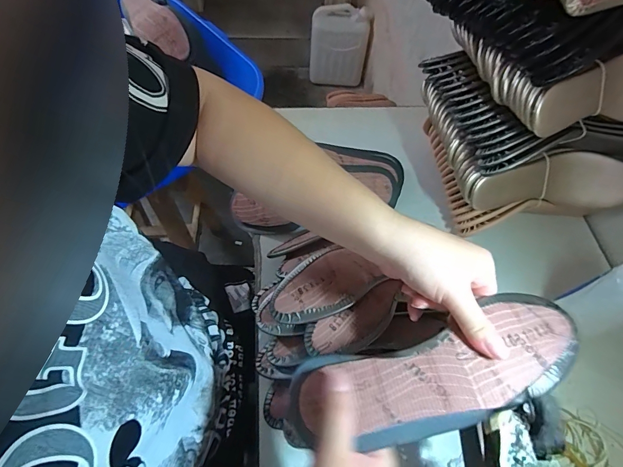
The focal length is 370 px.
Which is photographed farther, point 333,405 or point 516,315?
point 516,315

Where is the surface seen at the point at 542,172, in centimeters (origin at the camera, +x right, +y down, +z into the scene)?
(31.2, -8.2, 50.0)

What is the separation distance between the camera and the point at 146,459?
10.63 inches

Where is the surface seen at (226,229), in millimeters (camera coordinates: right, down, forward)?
(-330, -16, 1431)

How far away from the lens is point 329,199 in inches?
12.19

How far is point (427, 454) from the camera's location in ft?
1.351

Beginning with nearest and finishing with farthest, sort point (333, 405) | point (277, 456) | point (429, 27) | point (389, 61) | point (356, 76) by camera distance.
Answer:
point (333, 405)
point (277, 456)
point (429, 27)
point (389, 61)
point (356, 76)

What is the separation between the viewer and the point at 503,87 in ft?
1.348

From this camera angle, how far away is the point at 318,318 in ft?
1.303

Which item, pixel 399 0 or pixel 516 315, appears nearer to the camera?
pixel 516 315

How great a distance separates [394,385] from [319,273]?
0.539ft

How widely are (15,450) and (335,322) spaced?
0.919 feet

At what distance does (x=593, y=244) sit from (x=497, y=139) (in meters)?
0.270

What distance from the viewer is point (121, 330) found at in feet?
0.839

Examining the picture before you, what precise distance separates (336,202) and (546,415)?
21.6cm

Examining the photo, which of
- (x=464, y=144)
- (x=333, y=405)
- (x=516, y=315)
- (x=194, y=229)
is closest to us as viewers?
(x=333, y=405)

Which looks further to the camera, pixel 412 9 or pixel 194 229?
pixel 412 9

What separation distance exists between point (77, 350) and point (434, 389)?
251 mm

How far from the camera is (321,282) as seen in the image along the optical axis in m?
0.417

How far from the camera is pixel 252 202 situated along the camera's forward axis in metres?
0.548

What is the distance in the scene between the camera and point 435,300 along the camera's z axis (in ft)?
0.937

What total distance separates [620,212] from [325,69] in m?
1.644

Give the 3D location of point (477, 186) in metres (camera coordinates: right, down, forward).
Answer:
(0.216, -0.061, 0.480)
